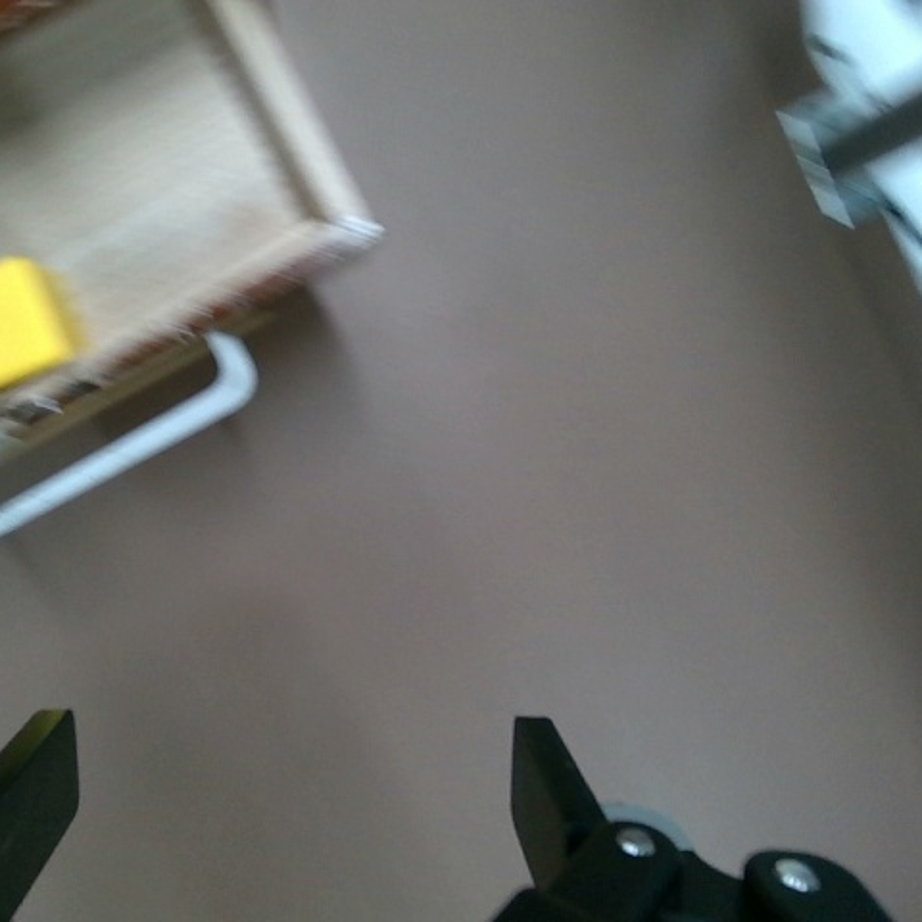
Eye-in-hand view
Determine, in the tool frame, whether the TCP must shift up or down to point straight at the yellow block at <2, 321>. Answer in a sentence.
In the end effector's frame, the vertical direction toward the yellow block at <2, 321> is up.
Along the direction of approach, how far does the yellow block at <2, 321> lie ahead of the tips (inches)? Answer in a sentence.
In the pointing direction, the distance still to close between the jaws and the yellow block at <2, 321> is 7.2 in.
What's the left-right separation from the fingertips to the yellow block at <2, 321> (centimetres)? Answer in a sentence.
The side offset from the fingertips to the yellow block at <2, 321> works out to 14.4 cm left.
